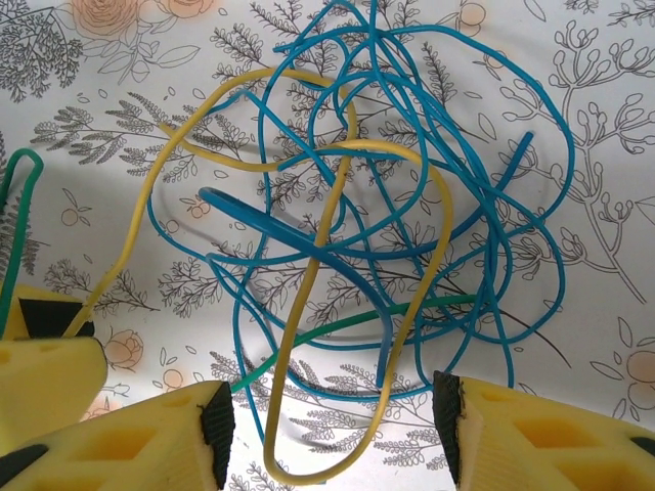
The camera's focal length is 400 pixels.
Lateral shift needed to align the end effector with the wallpaper at <96, 72> (mm)?

About 107 mm to the left.

Quick check: fingertips to the wallpaper at <96, 72>, along the approach axis, how far (mm)?

Approximately 128 mm.

